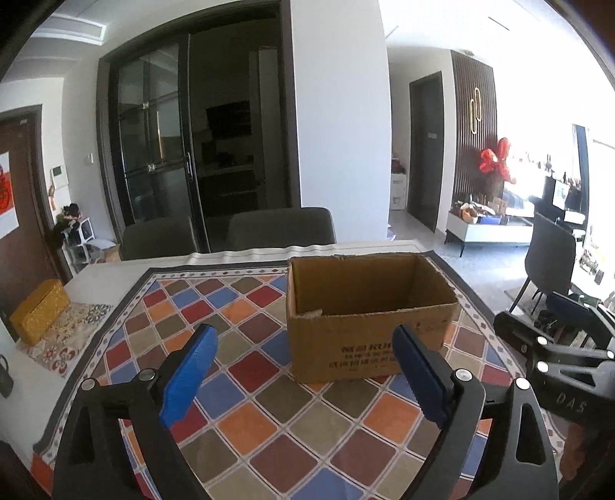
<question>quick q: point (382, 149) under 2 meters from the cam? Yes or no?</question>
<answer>yes</answer>
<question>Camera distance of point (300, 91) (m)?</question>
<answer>1.14 meters</answer>
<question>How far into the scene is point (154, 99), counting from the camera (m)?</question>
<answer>1.14 meters</answer>
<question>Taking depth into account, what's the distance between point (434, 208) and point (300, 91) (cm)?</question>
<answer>237 centimeters</answer>
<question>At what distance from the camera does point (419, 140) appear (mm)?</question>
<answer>2862 millimeters</answer>
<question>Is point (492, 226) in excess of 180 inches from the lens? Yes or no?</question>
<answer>no</answer>
